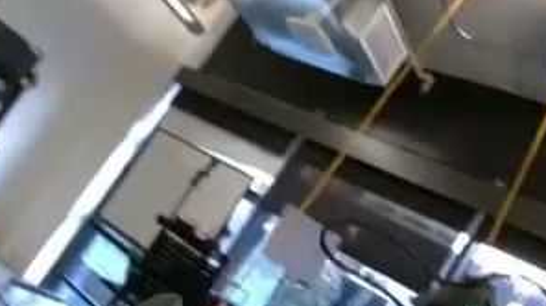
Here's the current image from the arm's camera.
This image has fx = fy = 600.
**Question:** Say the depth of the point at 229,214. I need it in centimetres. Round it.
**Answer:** 418 cm, roughly.

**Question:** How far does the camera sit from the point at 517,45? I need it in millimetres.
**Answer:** Maybe 3496 mm.

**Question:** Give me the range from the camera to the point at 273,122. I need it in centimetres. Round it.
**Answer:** Depth: 461 cm.

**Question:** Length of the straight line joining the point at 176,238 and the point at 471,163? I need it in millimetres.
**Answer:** Around 1999 mm.

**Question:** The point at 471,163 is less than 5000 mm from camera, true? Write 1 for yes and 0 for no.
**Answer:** 1

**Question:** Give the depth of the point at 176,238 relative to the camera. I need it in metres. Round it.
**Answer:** Roughly 2.84 m from the viewpoint.

